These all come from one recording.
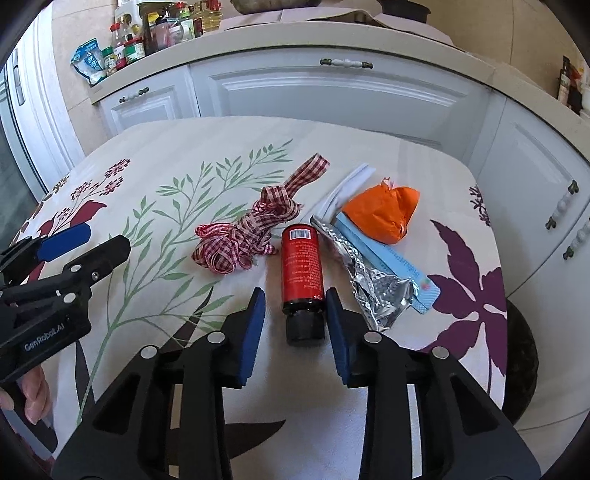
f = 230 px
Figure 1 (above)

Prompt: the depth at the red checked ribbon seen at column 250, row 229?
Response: approximately 13.6 cm

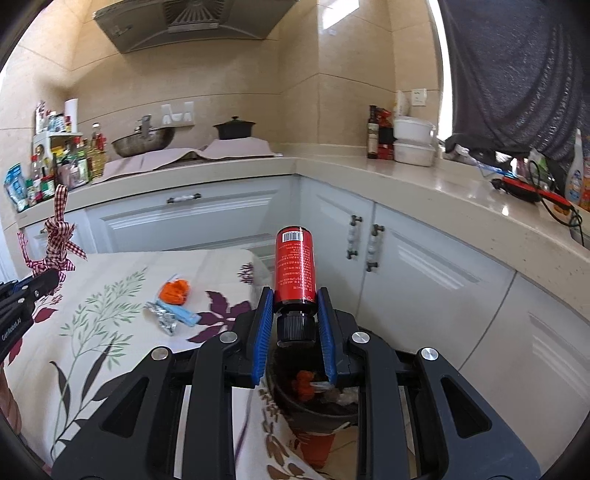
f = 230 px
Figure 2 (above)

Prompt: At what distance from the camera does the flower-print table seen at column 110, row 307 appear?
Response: approximately 29.7 cm

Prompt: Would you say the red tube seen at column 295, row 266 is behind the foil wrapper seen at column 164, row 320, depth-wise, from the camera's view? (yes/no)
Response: no

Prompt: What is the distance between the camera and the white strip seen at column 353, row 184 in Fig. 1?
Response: approximately 18.8 cm

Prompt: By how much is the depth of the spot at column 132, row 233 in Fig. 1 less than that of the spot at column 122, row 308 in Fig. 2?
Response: 12.7 cm

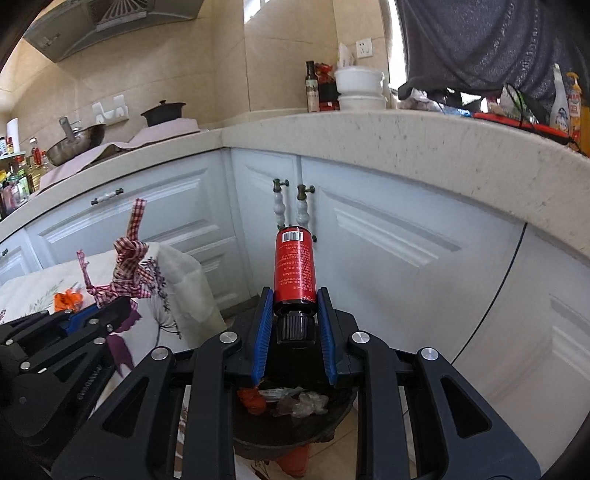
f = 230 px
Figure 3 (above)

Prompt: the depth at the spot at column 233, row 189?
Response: approximately 74.3 cm

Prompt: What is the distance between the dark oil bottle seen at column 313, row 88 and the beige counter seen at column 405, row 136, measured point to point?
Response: approximately 69.6 cm

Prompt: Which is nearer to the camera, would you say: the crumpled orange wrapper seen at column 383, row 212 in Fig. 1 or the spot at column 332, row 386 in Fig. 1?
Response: the spot at column 332, row 386 in Fig. 1

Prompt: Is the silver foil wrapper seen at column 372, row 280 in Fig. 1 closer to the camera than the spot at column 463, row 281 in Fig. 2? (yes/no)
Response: yes

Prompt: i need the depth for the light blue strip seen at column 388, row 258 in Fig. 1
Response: approximately 13.4 cm

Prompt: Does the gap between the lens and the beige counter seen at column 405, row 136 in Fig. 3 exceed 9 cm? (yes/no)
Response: yes

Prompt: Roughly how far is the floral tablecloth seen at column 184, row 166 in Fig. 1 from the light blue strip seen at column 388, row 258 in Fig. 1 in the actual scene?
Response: approximately 24.6 cm

